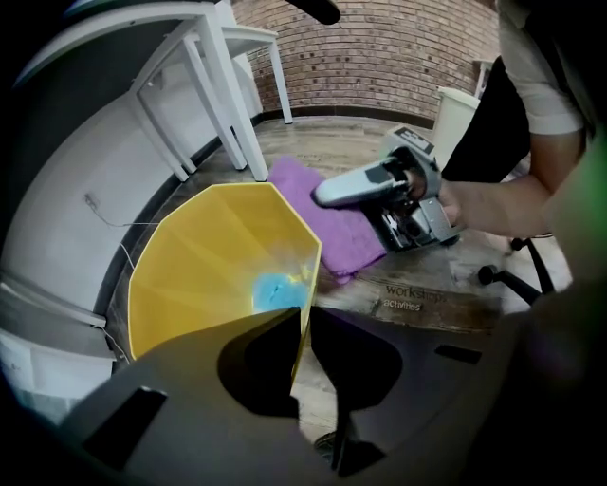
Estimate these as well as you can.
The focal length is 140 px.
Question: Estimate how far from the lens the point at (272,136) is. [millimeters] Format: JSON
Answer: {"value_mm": 942}

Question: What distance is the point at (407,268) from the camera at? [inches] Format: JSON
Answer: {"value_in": 13.7}

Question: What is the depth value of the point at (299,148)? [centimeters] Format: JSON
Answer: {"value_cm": 75.9}

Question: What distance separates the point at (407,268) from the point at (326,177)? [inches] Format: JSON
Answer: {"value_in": 18.1}

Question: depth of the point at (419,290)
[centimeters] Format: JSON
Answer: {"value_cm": 31.2}

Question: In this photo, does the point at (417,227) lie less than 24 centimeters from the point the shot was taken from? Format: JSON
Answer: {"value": true}

